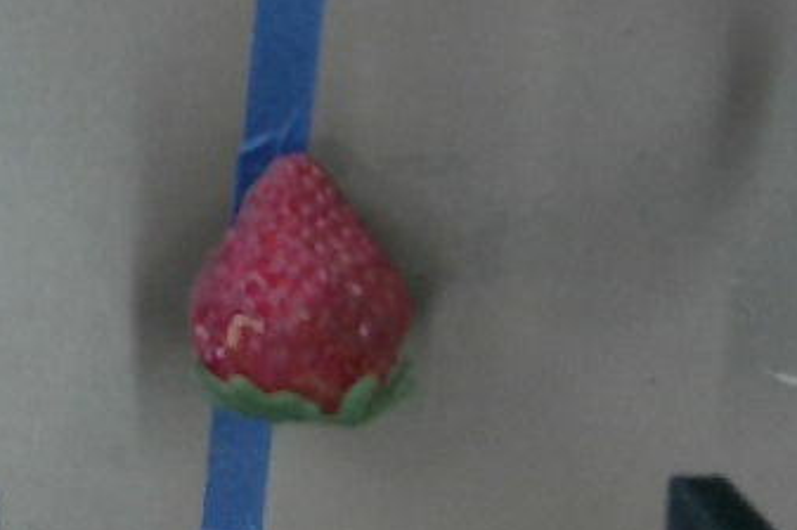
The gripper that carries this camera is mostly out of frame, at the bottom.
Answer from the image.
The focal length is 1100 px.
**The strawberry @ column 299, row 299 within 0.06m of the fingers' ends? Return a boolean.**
True

